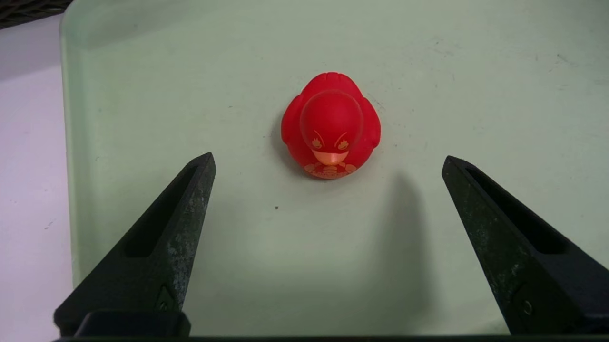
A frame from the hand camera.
**Work out how far the red duck toy @ (x=331, y=126) is from the camera's viewpoint.**
117 mm.

**What's the 3D distance the red duck toy @ (x=331, y=126) to pixel (x=314, y=280)?**
67 mm.

**Determine the additional camera distance of pixel (x=428, y=99) over pixel (x=314, y=280).**
35 mm.

**Between pixel (x=34, y=218) and pixel (x=366, y=17), which is at greater depth?**
Pixel (x=366, y=17).

**From the camera's point of view, which is nearer: pixel (x=298, y=210) or pixel (x=97, y=124)?**
Pixel (x=298, y=210).

**What is the depth value of pixel (x=108, y=104)?**
176 mm.

**Straight-line distance, pixel (x=108, y=104) to pixel (x=428, y=99)?**
183 mm.

